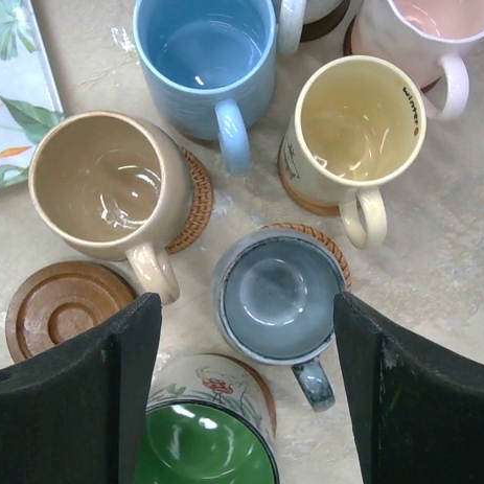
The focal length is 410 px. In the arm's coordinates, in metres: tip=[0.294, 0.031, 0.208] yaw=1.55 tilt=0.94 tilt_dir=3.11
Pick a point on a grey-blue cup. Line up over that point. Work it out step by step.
Grey-blue cup: at (277, 282)
Where the gripper would land: (245, 285)
Offset right in the picture ≈ 0.026 m
Offset up in the picture ≈ 0.002 m
Picture right, in the arm's axes = (cos(yaw), sin(yaw)) = (cos(1.55), sin(1.55)) = (0.021, 1.000)
Picture up, in the arm's axes = (-sin(yaw), cos(yaw)) = (-1.000, 0.021)
Move = offset right × picture right + offset up × picture up = 0.026 × (0.021, 1.000) + 0.002 × (-1.000, 0.021) = (-0.001, 0.026) m
New position = tip + move = (0.294, 0.031) + (-0.001, 0.026) = (0.293, 0.057) m
Distance to move = √((-0.001)² + 0.026²) = 0.026 m
Lined up to begin with (within 0.02 m)? 0.026 ≥ 0.02, so no
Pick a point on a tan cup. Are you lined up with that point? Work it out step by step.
Tan cup: at (112, 187)
Where the gripper would land: (245, 285)
Offset right in the picture ≈ -0.108 m
Offset up in the picture ≈ 0.079 m
Picture right, in the arm's axes = (cos(yaw), sin(yaw)) = (cos(1.55), sin(1.55)) = (0.021, 1.000)
Picture up, in the arm's axes = (-sin(yaw), cos(yaw)) = (-1.000, 0.021)
Move = offset right × picture right + offset up × picture up = -0.108 × (0.021, 1.000) + 0.079 × (-1.000, 0.021) = (-0.081, -0.106) m
New position = tip + move = (0.294, 0.031) + (-0.081, -0.106) = (0.213, -0.075) m
Distance to move = √((-0.081)² + (-0.106)²) = 0.133 m
Lined up (within 0.02 m)? 0.133 ≥ 0.02, so no
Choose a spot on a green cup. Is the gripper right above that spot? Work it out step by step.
Green cup: at (205, 450)
Where the gripper would land: (245, 285)
Offset right in the picture ≈ -0.032 m
Offset up in the picture ≈ -0.131 m
Picture right, in the arm's axes = (cos(yaw), sin(yaw)) = (cos(1.55), sin(1.55)) = (0.021, 1.000)
Picture up, in the arm's axes = (-sin(yaw), cos(yaw)) = (-1.000, 0.021)
Move = offset right × picture right + offset up × picture up = -0.032 × (0.021, 1.000) + (-0.131) × (-1.000, 0.021) = (0.130, -0.035) m
New position = tip + move = (0.294, 0.031) + (0.130, -0.035) = (0.424, -0.004) m
Distance to move = √(0.130² + (-0.035)²) = 0.135 m
Lined up (within 0.02 m)? 0.135 ≥ 0.02, so no
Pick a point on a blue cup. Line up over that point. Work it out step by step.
Blue cup: at (207, 51)
Where the gripper would land: (245, 285)
Offset right in the picture ≈ -0.031 m
Offset up in the picture ≈ 0.191 m
Picture right, in the arm's axes = (cos(yaw), sin(yaw)) = (cos(1.55), sin(1.55)) = (0.021, 1.000)
Picture up, in the arm's axes = (-sin(yaw), cos(yaw)) = (-1.000, 0.021)
Move = offset right × picture right + offset up × picture up = -0.031 × (0.021, 1.000) + 0.191 × (-1.000, 0.021) = (-0.192, -0.027) m
New position = tip + move = (0.294, 0.031) + (-0.192, -0.027) = (0.102, 0.004) m
Distance to move = √((-0.192)² + (-0.027)²) = 0.194 m
Lined up to begin with (within 0.02 m)? 0.194 ≥ 0.02, so no
